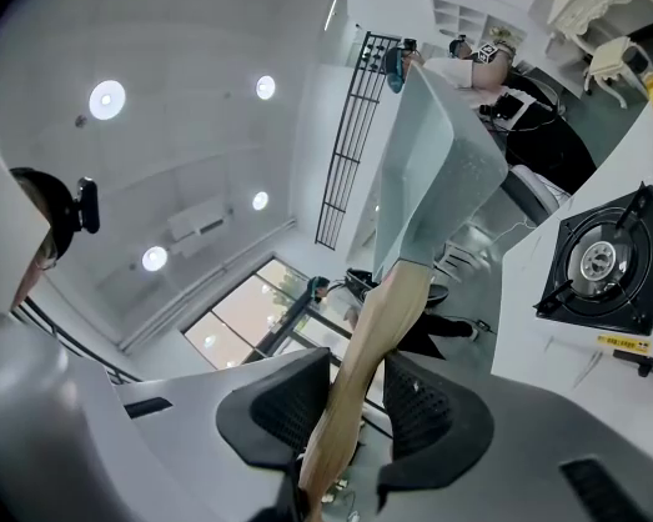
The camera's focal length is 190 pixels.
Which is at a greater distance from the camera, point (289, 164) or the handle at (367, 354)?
point (289, 164)
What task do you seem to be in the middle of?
Holding a tool by its handle
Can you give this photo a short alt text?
A black two-fingered gripper holds a wooden-handled tool in a bright white room with people in the background.
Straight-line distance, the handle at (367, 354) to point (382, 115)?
about 15.1 ft
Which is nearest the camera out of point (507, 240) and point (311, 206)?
point (507, 240)
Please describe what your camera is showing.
Your black gripper fingers hold a wooden handle attached to a wide, pale greenish-grey piece, with a black gas burner on a white counter to the right, people in the background and round lights on the ceiling.
